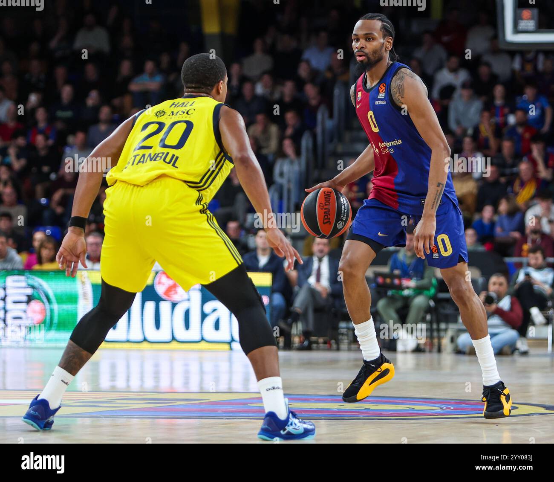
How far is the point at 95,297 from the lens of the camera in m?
11.4

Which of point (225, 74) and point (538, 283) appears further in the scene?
point (538, 283)

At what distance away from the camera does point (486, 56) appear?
16.2m

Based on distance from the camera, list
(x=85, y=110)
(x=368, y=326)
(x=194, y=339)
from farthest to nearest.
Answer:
(x=85, y=110)
(x=194, y=339)
(x=368, y=326)

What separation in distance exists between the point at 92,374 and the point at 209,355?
111 inches

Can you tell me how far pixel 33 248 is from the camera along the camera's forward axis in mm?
13969

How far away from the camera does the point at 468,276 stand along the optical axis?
17.2 ft

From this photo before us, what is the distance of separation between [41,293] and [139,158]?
753 cm

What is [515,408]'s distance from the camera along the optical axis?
17.8ft

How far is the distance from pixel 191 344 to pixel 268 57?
26.8ft

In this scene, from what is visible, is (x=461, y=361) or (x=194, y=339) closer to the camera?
(x=461, y=361)

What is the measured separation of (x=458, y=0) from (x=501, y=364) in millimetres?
11028

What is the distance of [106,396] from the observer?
6090mm

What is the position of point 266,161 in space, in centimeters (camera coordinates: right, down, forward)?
(-18, -133, 1516)

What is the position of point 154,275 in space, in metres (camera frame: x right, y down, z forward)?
(-1.56, 0.43, 11.41)

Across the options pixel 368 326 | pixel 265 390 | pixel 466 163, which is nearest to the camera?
pixel 265 390

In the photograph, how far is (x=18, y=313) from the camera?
11.4 meters

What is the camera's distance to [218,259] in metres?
4.09

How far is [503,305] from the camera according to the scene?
36.6 ft

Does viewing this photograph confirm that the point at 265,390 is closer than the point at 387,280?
Yes

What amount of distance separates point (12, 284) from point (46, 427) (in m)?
7.37

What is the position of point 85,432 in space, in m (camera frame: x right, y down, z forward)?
(-0.90, 0.90, 4.23)

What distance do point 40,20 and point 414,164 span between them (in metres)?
15.9
